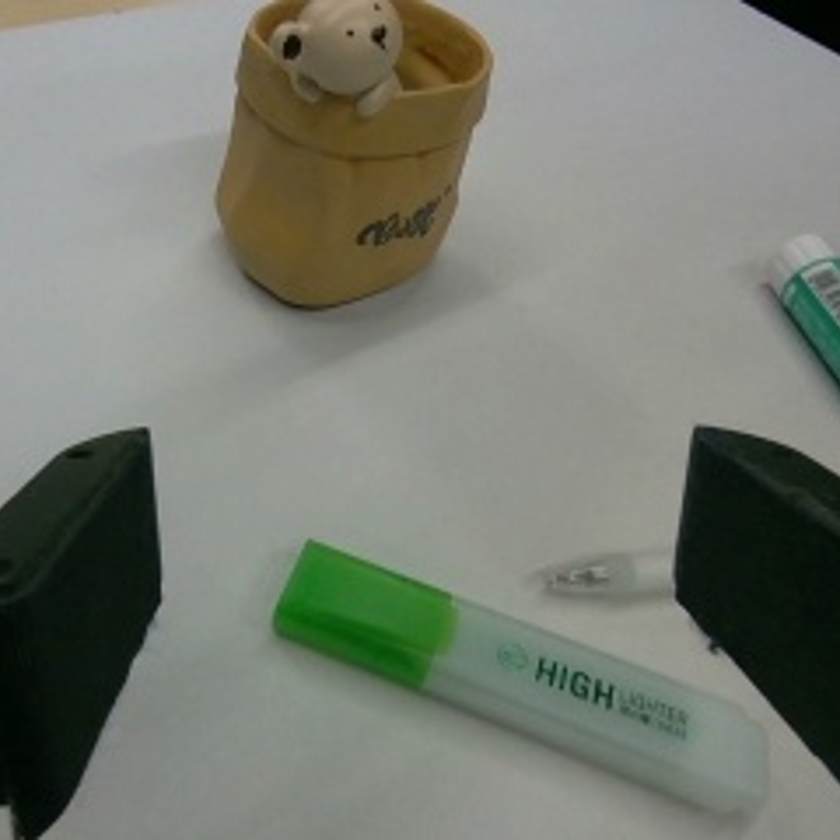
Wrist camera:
I need to know which is nearer the camera, the tan pouch located at (355, 148) or the green-capped highlighter located at (519, 673). Reply in plain English. -> Closer: the green-capped highlighter
How wide do my fingers need to spread to hold the green-capped highlighter located at (519, 673)? Reply in plain English. -> Maybe 2.4cm.
